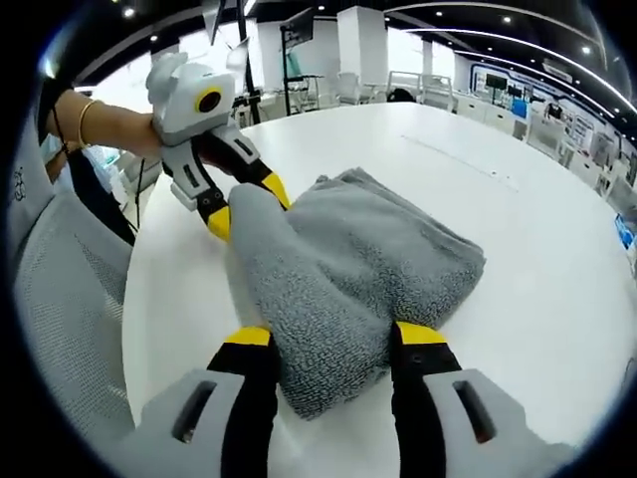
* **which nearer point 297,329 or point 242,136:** Point 297,329
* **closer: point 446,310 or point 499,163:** Point 446,310
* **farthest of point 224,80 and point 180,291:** Point 180,291
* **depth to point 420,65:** 403 cm
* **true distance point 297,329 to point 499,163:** 49 cm
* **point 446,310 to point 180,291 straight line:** 22 cm
